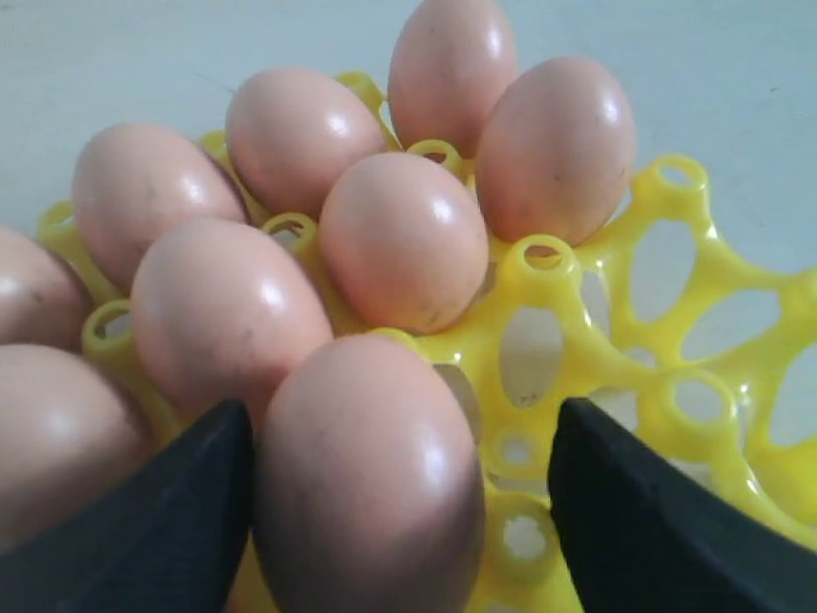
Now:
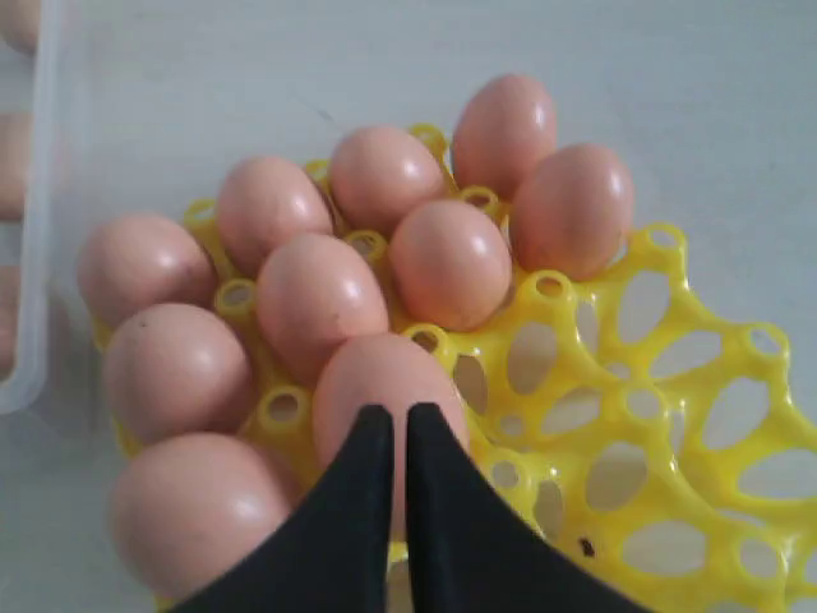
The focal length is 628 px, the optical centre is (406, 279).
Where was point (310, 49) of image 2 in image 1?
[209, 13]
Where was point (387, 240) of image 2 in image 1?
[316, 221]
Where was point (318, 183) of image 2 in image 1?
[217, 158]
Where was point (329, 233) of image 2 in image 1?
[236, 220]
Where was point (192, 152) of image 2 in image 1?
[70, 151]
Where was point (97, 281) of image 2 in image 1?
out of view
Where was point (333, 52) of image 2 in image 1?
[237, 14]
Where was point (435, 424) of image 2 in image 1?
on the gripper
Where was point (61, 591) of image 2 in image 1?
out of view
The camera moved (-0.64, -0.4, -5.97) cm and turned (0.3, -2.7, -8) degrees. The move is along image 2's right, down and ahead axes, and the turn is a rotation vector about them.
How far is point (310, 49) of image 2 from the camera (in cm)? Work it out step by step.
Same point in image 1: (209, 13)
Lens distortion: small
Without the rotation = (209, 13) rotated by (-0.3, 2.7, 8) degrees = (279, -2)
Parallax in y = -2 - 49 = -51 px
Pixels from centre = -2 - 279 = -281 px
Depth = (focal length * move down - pixels from centre * move ahead) / parallax = (628 * (-0.4) - (-281) * (-5.97)) / (-51) = (-251.2 - 1677.57) / (-51) = -1928.77 / (-51) = 37.8 cm
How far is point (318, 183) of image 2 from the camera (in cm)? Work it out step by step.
Same point in image 1: (217, 158)
Lens distortion: small
Without the rotation = (217, 158) rotated by (-0.3, 2.7, 8) degrees = (267, 140)
Parallax in x = 267 - 318 = -51 px
Pixels from centre = 267 - 406 = -139 px
Depth = (focal length * move right - pixels from centre * move ahead) / parallax = (628 * (-0.64) - (-139) * (-5.97)) / (-51) = (-401.92 - 829.83) / (-51) = -1231.75 / (-51) = 24.2 cm
